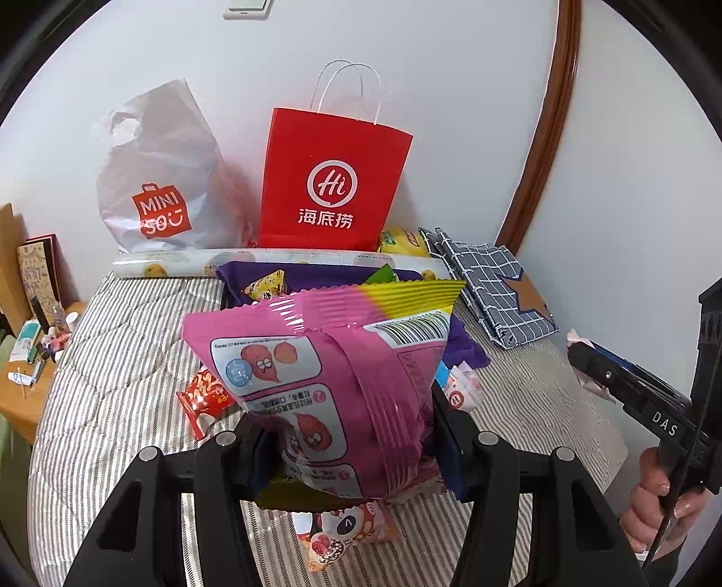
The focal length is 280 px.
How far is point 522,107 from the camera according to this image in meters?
0.487

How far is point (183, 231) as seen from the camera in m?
0.360

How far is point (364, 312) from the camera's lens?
8.9 cm

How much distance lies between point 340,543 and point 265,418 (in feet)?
0.469

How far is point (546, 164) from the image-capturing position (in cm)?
56.5

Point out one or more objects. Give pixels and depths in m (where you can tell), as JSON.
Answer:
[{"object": "red packet", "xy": [205, 398], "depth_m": 0.220}, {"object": "cartoon-printed pouch", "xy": [343, 533], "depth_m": 0.146}, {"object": "bed", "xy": [113, 361]}, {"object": "big pink snack bag", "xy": [334, 389], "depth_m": 0.074}]

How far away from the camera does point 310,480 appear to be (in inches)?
2.92

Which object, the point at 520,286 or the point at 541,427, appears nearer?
the point at 541,427

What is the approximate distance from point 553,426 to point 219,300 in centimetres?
54.4

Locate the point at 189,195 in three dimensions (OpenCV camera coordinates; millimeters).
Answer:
(-245, -175, 329)

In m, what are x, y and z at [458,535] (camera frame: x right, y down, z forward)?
(0.099, 0.214, 0.191)

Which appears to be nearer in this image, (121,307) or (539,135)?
(121,307)

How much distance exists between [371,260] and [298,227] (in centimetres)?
14.3

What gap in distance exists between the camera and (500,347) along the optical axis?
1.452 ft

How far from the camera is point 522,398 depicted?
359 millimetres

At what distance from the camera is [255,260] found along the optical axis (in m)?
0.403

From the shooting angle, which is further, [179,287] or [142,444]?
[179,287]

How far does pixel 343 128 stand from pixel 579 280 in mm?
647
